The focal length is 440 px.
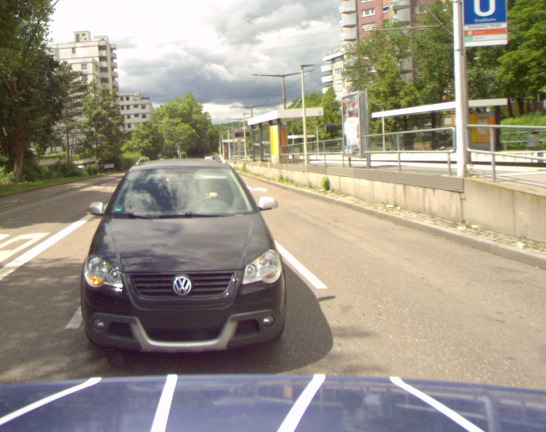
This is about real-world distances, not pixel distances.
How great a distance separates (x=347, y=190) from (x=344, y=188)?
0.30m

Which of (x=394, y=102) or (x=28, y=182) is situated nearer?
(x=28, y=182)

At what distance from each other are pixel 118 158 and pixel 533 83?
129ft

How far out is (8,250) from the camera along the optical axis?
7435 millimetres

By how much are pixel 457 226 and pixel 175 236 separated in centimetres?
633

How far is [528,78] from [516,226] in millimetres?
40935

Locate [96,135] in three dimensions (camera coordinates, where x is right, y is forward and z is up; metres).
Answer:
(-18.37, 41.41, 8.09)

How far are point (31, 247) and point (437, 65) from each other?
168 ft

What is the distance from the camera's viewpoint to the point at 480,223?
8.13 meters

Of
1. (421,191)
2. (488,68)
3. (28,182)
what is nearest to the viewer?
(421,191)

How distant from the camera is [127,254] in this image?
10.7ft

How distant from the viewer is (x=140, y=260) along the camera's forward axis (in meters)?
3.31

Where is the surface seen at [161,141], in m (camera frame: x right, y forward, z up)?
(-18.36, 67.01, 11.76)

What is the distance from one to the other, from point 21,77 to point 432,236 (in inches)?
1009

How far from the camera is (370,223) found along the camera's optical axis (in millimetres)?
10496

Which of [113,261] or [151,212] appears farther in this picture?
[151,212]

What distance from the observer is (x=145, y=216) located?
492 cm

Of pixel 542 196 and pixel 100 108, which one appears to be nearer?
pixel 542 196

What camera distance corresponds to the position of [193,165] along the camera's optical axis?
18893 mm

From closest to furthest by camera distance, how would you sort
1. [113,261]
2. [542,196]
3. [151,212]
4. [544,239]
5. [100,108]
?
1. [113,261]
2. [151,212]
3. [544,239]
4. [542,196]
5. [100,108]

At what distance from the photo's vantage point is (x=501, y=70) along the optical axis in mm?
44191

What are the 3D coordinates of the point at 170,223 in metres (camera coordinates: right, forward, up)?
(-1.25, 5.08, -0.09)

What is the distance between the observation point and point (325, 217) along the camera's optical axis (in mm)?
11300
